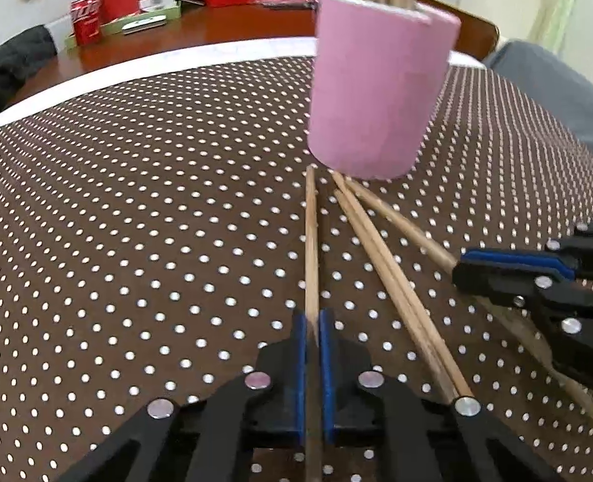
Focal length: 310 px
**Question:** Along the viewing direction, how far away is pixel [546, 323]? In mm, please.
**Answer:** 87

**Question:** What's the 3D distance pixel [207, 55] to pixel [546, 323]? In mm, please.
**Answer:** 414

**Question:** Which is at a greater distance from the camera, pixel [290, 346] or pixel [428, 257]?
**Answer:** pixel [428, 257]

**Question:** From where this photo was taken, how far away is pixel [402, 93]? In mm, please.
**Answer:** 140

